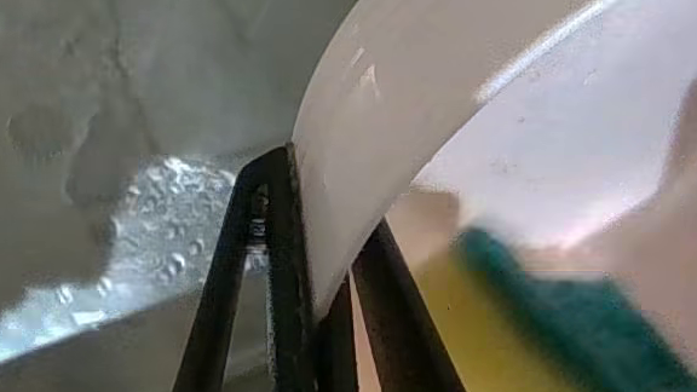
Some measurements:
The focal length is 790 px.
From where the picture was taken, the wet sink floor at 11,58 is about 41.9 centimetres away.
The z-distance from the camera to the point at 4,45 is 41.9 centimetres.
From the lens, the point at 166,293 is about 43.5 centimetres away.
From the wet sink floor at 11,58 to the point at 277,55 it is 15.7 centimetres.
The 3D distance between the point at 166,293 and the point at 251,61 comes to 14.8 centimetres.
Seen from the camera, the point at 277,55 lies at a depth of 47.9 centimetres.
